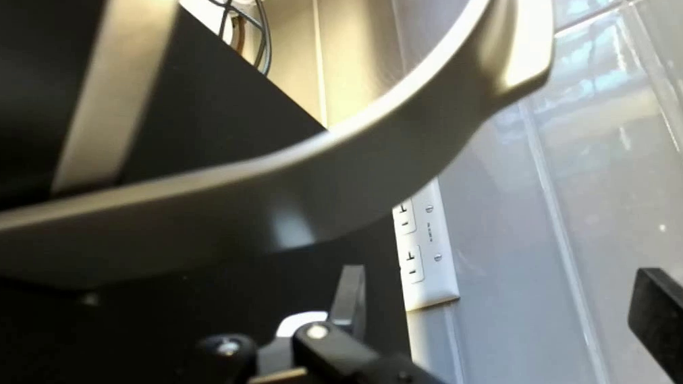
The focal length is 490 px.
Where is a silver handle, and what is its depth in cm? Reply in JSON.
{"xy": [372, 163], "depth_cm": 9.3}
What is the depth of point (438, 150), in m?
0.105
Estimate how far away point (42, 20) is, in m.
0.069
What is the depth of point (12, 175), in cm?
8.4
